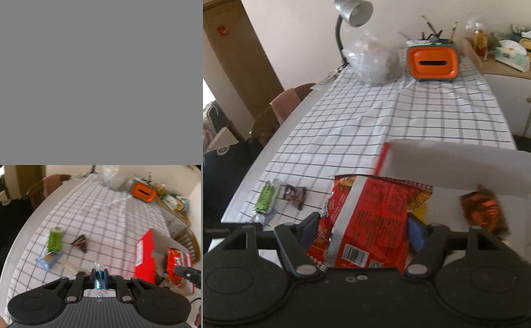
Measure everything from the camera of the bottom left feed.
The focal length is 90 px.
the grid cloth at pixel (x=100, y=217) depth from viewpoint = 41.3 centimetres
sensor-to-point at (x=163, y=285) distance = 29.9 centimetres
the point at (x=127, y=216) vs the point at (x=153, y=230) nearer = The point at (x=153, y=230)
the point at (x=45, y=195)-the point at (x=164, y=203) closer to camera = The point at (x=45, y=195)
